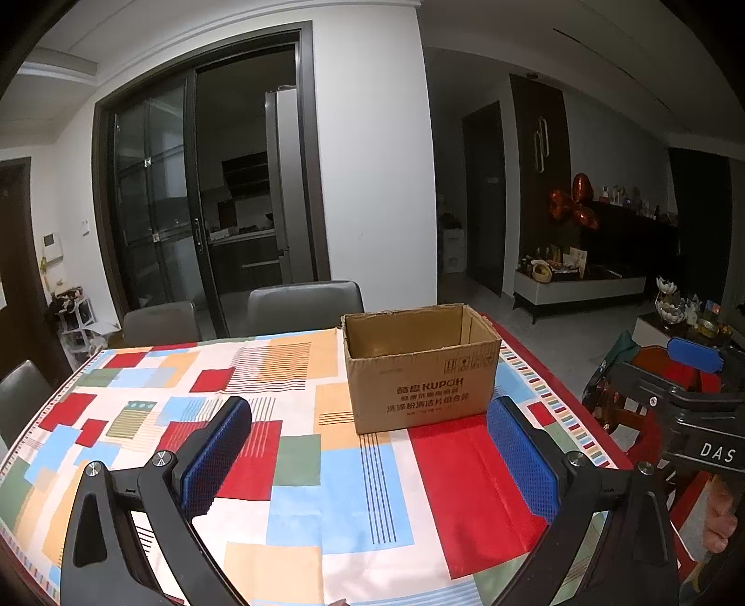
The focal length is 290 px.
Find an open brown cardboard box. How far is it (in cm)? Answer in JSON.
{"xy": [422, 368], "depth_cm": 39.4}
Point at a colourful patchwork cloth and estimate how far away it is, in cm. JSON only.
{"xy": [298, 466], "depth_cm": 38.6}
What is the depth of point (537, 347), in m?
1.906
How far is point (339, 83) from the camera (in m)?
1.104
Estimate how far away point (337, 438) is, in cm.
43.7
